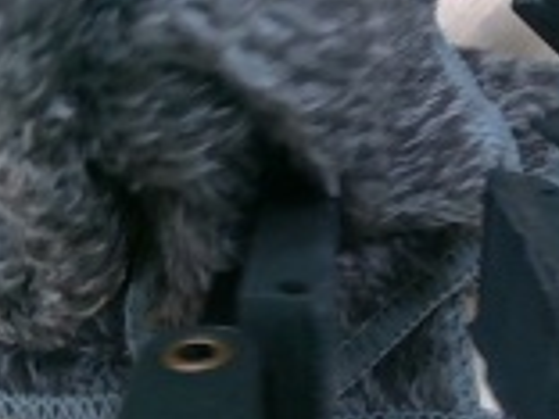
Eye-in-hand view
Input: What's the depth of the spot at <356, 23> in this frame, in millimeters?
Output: About 79 mm.
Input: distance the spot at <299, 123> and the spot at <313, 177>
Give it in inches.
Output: My estimate is 0.4 in.
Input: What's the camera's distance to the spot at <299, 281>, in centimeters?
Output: Roughly 7.6 cm from the viewpoint.
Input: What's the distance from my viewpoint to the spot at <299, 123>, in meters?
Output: The depth is 0.081 m.
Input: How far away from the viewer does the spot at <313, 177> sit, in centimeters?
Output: That's 8.9 cm.
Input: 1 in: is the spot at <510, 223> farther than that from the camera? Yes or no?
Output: Yes.
